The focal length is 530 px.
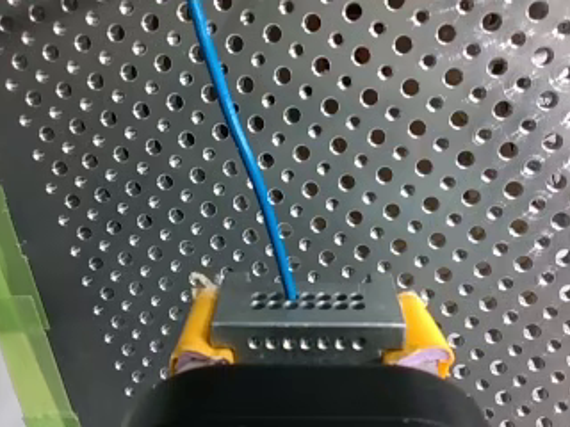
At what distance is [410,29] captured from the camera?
253mm

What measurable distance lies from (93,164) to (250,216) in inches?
3.76

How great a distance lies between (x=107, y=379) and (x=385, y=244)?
0.206 m

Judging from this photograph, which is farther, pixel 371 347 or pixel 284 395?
pixel 371 347

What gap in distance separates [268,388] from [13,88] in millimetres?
288

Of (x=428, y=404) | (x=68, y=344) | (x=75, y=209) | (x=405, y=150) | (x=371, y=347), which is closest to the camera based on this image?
(x=428, y=404)

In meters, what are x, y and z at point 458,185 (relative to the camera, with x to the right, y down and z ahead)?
(0.088, -0.014, 0.270)

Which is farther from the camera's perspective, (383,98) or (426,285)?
(426,285)

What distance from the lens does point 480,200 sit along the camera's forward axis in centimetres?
27.0

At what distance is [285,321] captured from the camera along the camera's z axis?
0.112 m

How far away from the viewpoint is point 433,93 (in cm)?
25.9

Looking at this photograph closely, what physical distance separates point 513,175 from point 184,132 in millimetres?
171

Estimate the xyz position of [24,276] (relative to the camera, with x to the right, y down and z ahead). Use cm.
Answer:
(-16.4, 4.0, 34.3)

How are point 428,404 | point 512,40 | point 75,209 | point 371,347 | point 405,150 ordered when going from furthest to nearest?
point 75,209 > point 405,150 > point 512,40 > point 371,347 > point 428,404

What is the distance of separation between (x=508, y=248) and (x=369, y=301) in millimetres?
184

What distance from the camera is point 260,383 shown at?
80 mm

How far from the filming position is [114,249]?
0.323 m

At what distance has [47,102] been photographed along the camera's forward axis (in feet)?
0.993

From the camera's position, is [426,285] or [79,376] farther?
[79,376]

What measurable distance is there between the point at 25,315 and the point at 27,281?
0.025m

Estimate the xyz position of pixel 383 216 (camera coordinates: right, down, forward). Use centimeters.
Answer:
(5.2, 0.1, 28.3)

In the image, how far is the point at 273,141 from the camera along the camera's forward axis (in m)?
0.284

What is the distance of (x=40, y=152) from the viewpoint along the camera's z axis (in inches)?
12.44
